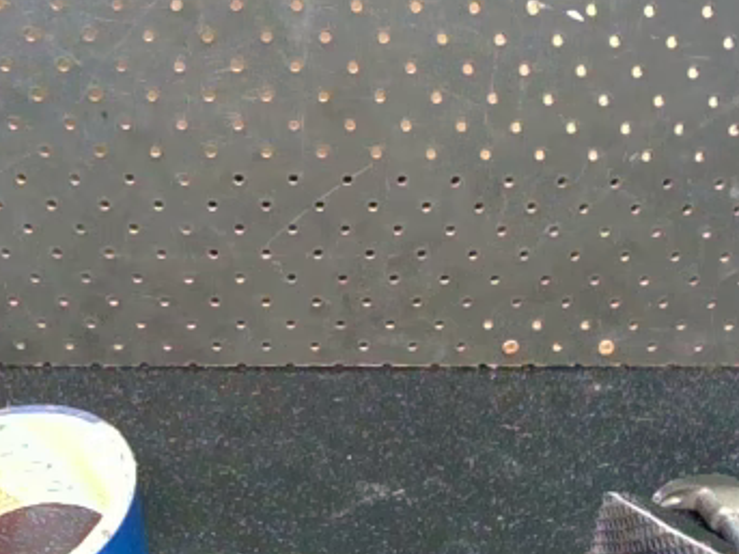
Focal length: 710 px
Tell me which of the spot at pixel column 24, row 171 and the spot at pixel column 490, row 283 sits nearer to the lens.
spot at pixel column 24, row 171
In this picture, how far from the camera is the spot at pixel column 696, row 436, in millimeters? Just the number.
356
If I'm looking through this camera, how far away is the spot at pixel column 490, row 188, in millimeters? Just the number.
352
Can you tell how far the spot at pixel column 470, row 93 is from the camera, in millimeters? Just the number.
332
